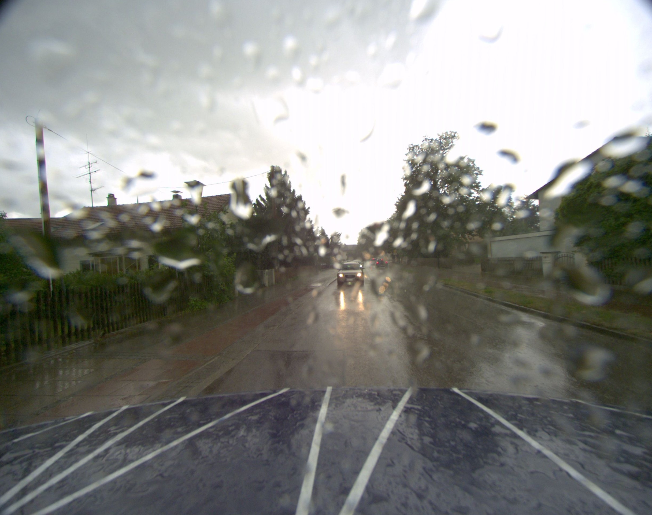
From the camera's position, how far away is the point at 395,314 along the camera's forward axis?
7.11 metres

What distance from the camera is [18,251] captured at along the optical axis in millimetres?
3774

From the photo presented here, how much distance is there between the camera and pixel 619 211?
25.9ft

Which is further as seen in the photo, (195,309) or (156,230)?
(156,230)

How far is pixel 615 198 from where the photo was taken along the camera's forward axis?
805 centimetres

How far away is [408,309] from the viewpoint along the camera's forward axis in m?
7.85

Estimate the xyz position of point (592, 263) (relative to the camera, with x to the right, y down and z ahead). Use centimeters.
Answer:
(974, 24, 875)

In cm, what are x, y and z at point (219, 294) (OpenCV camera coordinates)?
(-409, 144, 941)

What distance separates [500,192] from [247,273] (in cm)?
2636

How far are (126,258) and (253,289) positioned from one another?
870 centimetres

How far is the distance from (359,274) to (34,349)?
13666mm

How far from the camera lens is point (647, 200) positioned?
24.4 ft

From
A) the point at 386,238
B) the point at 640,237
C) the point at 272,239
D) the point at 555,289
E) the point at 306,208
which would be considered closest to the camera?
the point at 640,237

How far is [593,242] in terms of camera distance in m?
8.61

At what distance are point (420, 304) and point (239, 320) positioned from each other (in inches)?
241

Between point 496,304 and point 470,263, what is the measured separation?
19.1 metres

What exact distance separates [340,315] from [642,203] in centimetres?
1010

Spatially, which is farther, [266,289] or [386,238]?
[386,238]

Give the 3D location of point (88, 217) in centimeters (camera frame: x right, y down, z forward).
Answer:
(-1904, -318, 2000)

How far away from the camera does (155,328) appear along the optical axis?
20.4 feet

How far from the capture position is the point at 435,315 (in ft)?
22.8

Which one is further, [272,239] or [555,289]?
[272,239]

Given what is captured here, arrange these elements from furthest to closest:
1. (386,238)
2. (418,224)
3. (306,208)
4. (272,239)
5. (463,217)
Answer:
(386,238), (418,224), (463,217), (306,208), (272,239)
